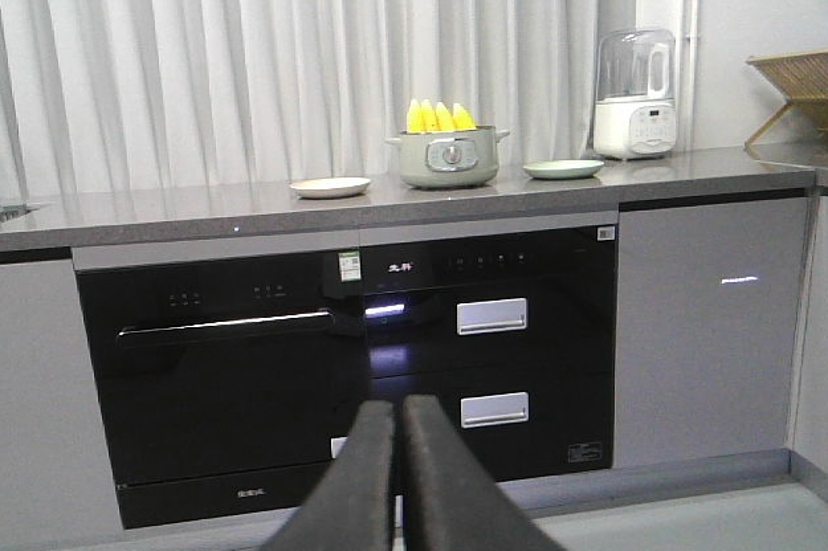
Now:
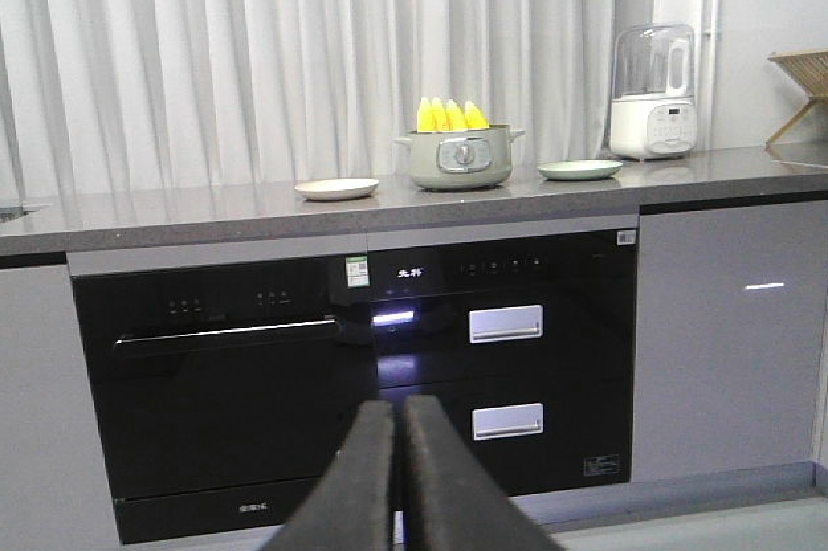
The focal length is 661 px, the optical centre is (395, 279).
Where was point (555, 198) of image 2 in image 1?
[539, 195]
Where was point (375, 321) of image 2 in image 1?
[367, 313]
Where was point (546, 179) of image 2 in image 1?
[531, 178]
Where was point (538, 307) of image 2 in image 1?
[523, 300]
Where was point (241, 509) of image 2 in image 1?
[239, 494]
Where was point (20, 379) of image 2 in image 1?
[26, 370]
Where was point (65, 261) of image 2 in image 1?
[70, 256]
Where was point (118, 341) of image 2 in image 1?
[121, 332]
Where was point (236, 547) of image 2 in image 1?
[235, 532]
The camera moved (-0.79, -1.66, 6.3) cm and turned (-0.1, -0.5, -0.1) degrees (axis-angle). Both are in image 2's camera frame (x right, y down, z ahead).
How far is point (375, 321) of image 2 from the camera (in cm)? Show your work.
Match in image 1: (367, 313)
Lens distortion: small
Without the rotation = (367, 313) rotated by (0.1, 0.5, 0.1) degrees = (373, 312)
Disparity in y = 312 - 321 = -9 px, too small to triangulate
Depth by eye: about 141.0 cm
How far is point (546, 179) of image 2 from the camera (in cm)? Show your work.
Match in image 1: (531, 178)
Lens distortion: small
Without the rotation = (531, 178) rotated by (0.1, 0.5, 0.1) degrees = (537, 177)
Disparity in x = 537 - 546 = -9 px, too small to triangulate
Depth by eye: about 161.6 cm
